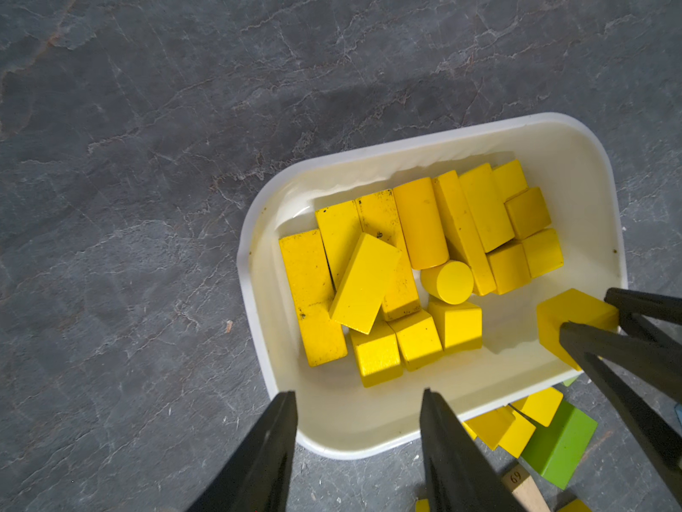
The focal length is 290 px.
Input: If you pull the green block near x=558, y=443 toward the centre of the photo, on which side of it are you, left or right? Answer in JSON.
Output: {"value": "left"}
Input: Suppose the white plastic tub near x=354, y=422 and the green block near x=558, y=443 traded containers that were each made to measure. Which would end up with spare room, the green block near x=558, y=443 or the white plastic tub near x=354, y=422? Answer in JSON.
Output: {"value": "the green block"}
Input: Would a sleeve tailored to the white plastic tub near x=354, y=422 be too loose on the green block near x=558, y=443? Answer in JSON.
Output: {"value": "yes"}
